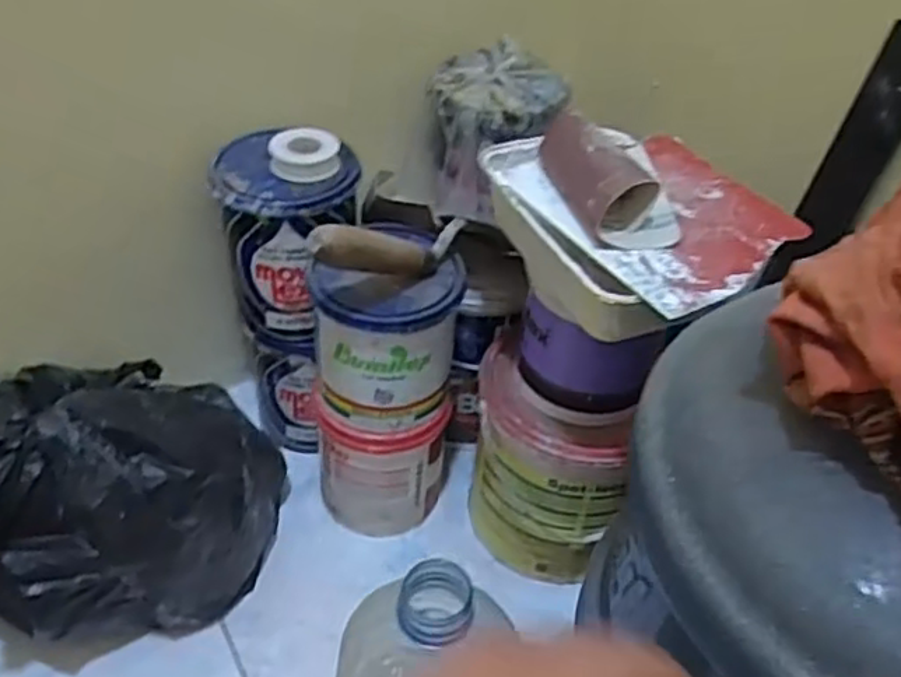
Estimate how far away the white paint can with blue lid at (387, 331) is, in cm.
63.7
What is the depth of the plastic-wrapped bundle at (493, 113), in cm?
68.7
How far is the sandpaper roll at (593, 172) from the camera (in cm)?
52.8
